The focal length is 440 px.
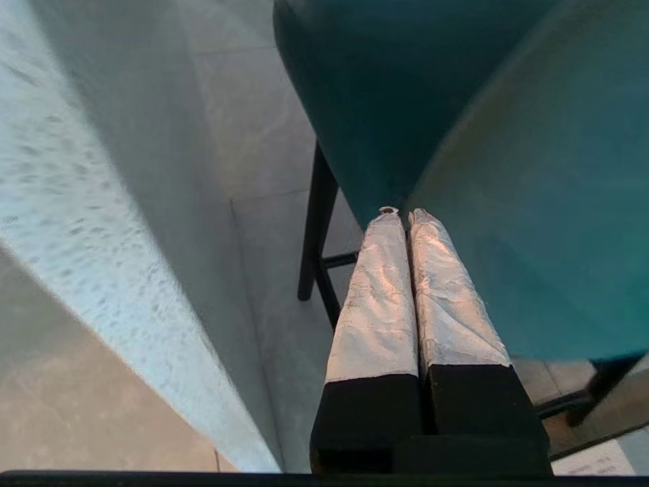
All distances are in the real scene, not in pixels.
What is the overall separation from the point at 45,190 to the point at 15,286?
0.944 meters

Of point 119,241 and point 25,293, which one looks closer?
point 119,241

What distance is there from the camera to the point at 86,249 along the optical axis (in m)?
0.145

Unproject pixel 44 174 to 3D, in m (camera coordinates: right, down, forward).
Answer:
(-0.070, -0.017, 0.117)

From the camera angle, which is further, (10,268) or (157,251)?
(10,268)

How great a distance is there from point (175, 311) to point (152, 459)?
0.642 m

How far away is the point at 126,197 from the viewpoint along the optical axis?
0.133 meters

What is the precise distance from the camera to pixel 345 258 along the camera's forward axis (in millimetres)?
804

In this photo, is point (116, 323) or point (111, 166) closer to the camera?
point (111, 166)

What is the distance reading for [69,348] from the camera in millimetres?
827

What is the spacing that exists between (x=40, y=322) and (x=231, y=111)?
2.246ft

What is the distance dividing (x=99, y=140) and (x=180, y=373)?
0.164m

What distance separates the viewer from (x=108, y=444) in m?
0.728

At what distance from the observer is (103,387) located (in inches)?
30.85

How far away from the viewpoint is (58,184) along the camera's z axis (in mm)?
121

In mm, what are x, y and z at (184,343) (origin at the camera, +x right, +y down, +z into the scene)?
(-68, 50, 222)

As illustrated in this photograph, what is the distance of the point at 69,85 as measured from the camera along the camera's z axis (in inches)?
3.97
